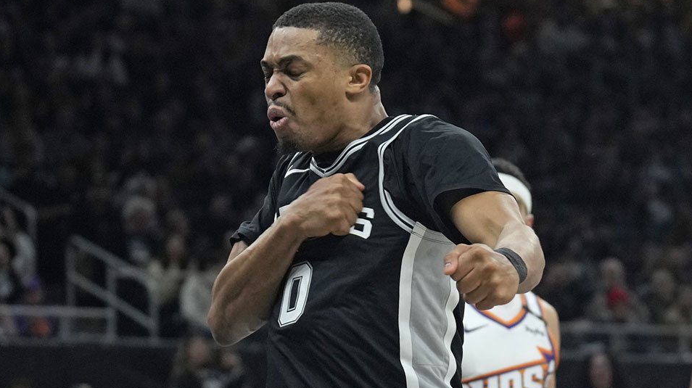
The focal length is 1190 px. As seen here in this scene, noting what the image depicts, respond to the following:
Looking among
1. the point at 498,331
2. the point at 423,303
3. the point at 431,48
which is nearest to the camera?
the point at 423,303

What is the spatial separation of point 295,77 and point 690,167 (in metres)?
18.2

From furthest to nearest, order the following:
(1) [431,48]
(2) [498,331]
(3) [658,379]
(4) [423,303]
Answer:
1. (1) [431,48]
2. (3) [658,379]
3. (2) [498,331]
4. (4) [423,303]

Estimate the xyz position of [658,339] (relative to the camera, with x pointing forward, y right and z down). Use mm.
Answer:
(14714, 3895, 1805)

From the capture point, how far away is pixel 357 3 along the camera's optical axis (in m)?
20.6

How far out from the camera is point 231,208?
15.7 m

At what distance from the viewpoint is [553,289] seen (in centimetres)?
1465

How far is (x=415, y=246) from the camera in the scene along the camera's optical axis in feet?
10.2

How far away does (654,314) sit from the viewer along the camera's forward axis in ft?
50.2

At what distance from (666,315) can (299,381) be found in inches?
497

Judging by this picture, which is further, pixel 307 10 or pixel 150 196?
pixel 150 196

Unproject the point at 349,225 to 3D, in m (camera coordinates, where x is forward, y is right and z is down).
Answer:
(3.10, 0.01, 0.08)

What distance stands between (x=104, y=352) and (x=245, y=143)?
573 centimetres

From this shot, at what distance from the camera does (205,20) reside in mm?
19120

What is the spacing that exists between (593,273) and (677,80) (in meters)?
7.73

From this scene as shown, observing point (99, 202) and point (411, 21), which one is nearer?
point (99, 202)

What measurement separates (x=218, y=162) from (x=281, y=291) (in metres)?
13.4

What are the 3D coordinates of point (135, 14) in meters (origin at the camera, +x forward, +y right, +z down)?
(18.40, -3.26, -2.78)

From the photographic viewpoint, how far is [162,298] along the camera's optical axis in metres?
12.8

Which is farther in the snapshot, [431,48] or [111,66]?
[431,48]

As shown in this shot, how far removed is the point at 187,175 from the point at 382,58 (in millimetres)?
12861

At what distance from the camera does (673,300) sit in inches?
608

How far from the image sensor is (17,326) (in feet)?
40.4
